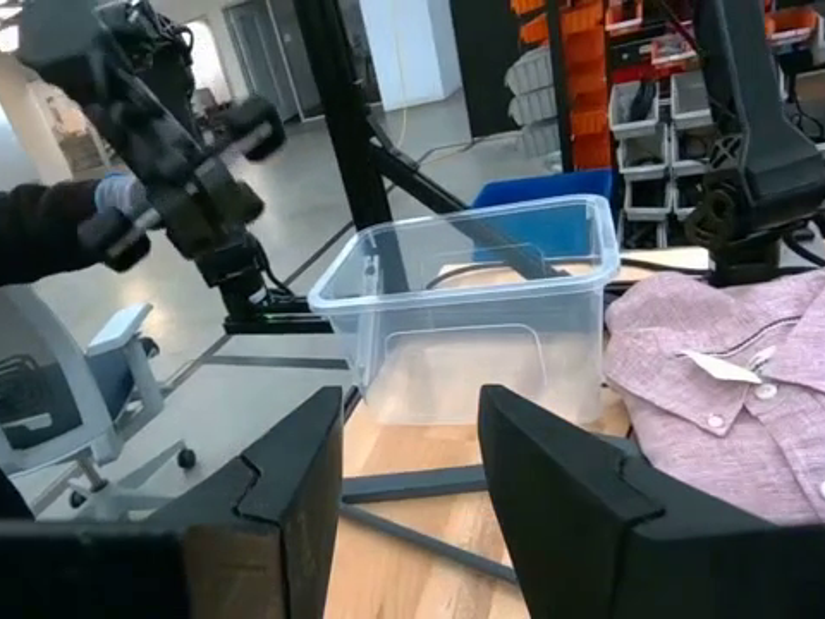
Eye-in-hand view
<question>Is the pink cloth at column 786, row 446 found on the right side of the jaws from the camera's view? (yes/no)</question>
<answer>Yes.</answer>
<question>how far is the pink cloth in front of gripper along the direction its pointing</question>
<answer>Ignoring sideways offset, the pink cloth is ahead of the fingertips along the approach axis by 19.5 centimeters.</answer>
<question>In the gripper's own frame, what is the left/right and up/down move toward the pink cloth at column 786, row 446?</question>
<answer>To line the gripper up with the pink cloth at column 786, row 446 in its own frame, it should move 25.6 centimeters right and 14.1 centimeters down.</answer>
